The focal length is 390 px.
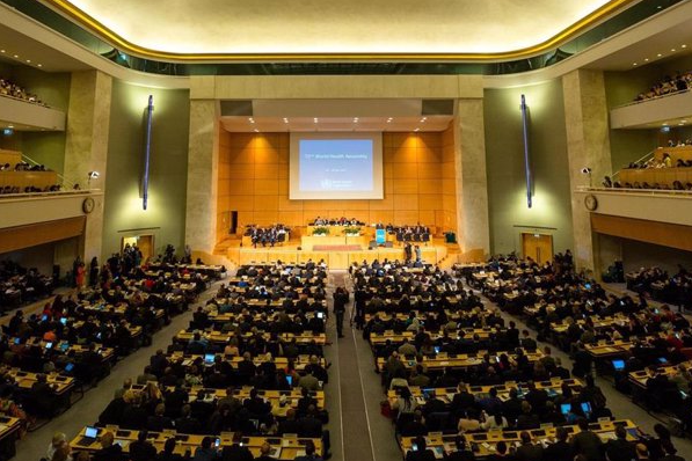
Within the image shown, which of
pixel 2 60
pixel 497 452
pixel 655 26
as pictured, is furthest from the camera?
pixel 2 60

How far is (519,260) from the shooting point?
2011 cm

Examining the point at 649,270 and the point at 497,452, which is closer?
the point at 497,452

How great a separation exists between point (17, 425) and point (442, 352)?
801 cm

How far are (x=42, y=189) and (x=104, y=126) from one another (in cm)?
459

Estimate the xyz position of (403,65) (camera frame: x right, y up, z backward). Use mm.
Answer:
(3239, 9248, -21479)

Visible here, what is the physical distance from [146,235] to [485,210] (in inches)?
735

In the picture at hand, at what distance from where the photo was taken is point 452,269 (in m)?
20.5

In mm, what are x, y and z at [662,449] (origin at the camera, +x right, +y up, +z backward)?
(4229, -2934, -5238)

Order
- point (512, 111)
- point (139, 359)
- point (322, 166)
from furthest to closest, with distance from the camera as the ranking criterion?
point (322, 166), point (512, 111), point (139, 359)

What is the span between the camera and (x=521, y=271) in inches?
685

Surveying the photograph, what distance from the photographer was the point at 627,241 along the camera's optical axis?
17875 millimetres

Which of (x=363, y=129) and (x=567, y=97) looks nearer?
(x=567, y=97)

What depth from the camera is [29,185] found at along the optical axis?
14.5 metres

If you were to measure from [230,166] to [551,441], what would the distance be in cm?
2526

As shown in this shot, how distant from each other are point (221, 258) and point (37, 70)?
1214 centimetres

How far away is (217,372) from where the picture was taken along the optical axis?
25.2 feet

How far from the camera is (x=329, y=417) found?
7.47 metres

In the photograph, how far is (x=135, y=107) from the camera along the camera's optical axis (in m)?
20.2

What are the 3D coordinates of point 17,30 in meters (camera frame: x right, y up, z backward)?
(-11.74, 7.16, -13.61)

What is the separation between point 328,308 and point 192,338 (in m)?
5.64

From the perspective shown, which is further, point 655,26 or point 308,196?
point 308,196

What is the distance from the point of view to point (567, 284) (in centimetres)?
1482
